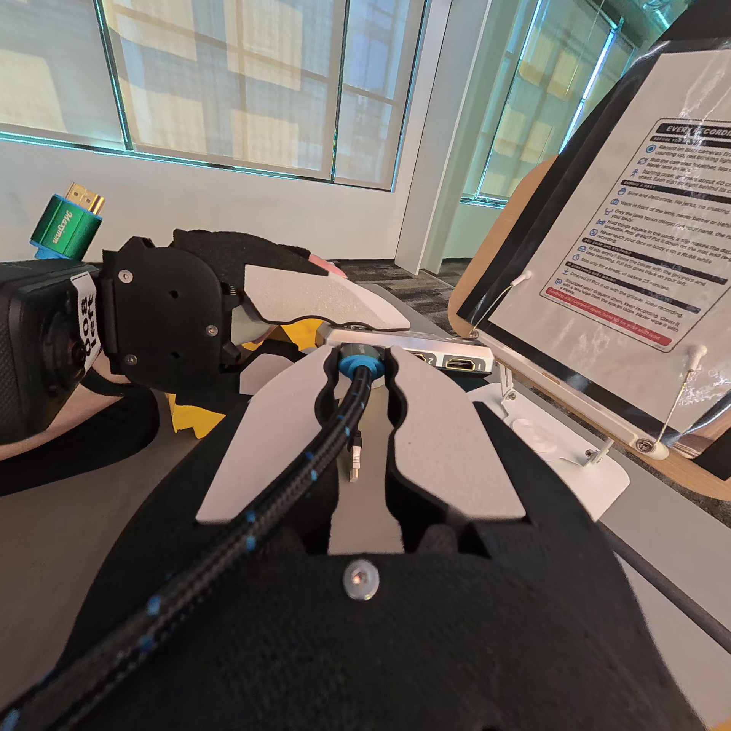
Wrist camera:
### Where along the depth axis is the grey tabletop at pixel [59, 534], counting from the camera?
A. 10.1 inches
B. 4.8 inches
A

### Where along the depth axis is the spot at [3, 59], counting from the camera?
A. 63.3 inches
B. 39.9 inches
A

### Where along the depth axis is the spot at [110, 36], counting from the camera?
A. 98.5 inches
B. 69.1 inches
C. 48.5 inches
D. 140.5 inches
B

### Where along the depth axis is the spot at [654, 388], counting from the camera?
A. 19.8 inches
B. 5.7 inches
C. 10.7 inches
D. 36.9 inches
C

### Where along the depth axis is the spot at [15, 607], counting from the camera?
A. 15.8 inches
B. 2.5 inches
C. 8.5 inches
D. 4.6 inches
C

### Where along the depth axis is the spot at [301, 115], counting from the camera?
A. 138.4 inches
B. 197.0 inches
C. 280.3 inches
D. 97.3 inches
D

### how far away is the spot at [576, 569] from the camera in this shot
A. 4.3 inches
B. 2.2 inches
B

